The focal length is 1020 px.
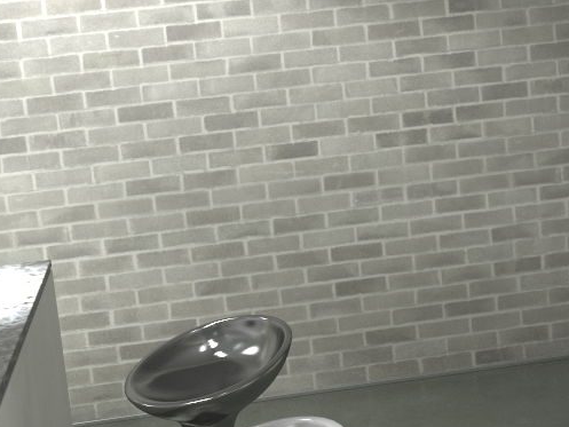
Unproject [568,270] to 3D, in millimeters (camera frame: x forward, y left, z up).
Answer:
(5178, -1427, -289)

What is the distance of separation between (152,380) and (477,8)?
2974mm

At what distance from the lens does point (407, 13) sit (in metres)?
4.89

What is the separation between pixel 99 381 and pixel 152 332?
1.15 feet

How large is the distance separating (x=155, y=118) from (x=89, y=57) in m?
0.41

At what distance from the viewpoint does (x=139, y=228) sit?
4805 mm

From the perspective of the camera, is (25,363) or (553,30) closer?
(25,363)

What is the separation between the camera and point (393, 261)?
5.03m

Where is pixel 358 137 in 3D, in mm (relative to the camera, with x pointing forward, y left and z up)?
(4923, -357, 365)

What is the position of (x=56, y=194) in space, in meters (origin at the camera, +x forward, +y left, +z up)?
(4.72, 1.07, 0.09)

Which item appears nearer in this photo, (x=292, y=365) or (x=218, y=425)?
(x=218, y=425)

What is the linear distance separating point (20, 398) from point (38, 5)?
2634 mm

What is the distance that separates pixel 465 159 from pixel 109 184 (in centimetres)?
174

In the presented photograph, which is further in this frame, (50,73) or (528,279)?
(528,279)

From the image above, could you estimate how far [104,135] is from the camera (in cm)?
473

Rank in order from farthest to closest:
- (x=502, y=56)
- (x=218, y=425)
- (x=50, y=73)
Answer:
(x=502, y=56)
(x=50, y=73)
(x=218, y=425)

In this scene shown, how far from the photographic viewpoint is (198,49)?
475 centimetres

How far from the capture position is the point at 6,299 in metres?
3.08

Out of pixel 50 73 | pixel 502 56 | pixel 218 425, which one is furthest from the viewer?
pixel 502 56

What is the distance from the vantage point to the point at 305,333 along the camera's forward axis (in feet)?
16.4

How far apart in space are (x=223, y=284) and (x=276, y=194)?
51 cm

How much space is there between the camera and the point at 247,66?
15.7 ft

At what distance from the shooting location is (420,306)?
508 centimetres
